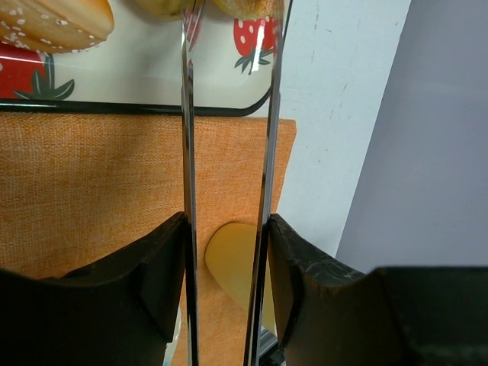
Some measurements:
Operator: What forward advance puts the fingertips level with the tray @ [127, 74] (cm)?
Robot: Roughly 9.1 cm ahead of the tips.
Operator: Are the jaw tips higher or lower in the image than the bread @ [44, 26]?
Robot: In the image, the jaw tips appear lower than the bread @ [44, 26].
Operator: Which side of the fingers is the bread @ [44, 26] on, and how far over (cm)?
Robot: Best guess: 7.2 cm left.
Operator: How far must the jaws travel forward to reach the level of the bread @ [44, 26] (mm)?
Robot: 41 mm along the approach axis.
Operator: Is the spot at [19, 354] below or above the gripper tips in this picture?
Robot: In the picture, the spot at [19, 354] is below the gripper tips.
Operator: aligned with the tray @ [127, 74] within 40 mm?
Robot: No
